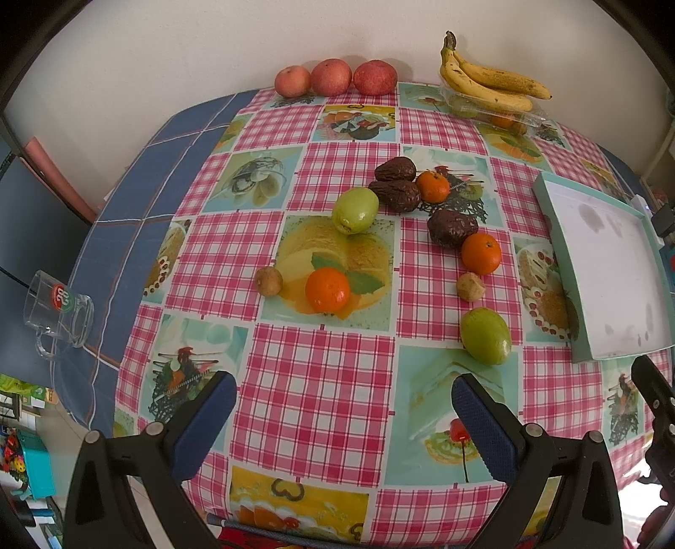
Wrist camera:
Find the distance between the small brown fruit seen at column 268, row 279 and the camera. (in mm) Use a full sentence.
The range from the camera to the small brown fruit seen at column 268, row 279 is 214 millimetres.
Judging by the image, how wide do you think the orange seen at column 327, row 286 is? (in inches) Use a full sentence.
The width of the orange seen at column 327, row 286 is 1.4 inches.
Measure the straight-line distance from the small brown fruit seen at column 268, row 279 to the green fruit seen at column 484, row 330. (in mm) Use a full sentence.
The green fruit seen at column 484, row 330 lies at a distance from the small brown fruit seen at column 268, row 279 of about 178 millimetres.
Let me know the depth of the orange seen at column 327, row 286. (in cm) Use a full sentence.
The estimated depth of the orange seen at column 327, row 286 from the camera is 20.2 centimetres.
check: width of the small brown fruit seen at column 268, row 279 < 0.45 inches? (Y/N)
N
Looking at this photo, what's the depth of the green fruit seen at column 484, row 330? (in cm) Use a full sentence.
From the lens, the green fruit seen at column 484, row 330 is about 17.3 centimetres away.
